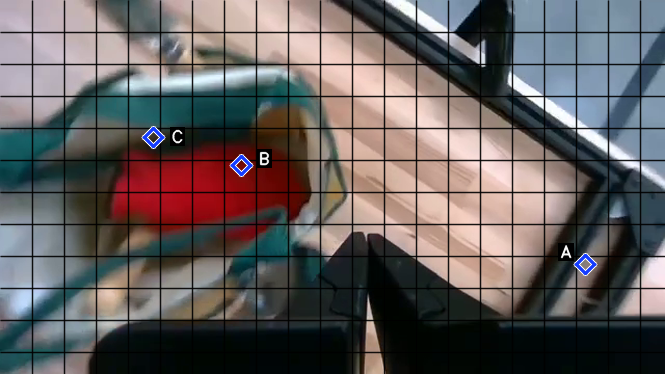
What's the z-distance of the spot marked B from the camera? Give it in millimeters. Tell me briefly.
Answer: The depth is 215 mm.
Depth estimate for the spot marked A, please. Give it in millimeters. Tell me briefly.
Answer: About 312 mm.
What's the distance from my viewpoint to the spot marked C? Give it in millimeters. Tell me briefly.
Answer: Roughly 201 mm from the viewpoint.
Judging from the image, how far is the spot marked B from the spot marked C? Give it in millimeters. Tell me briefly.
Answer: Just about 54 mm.
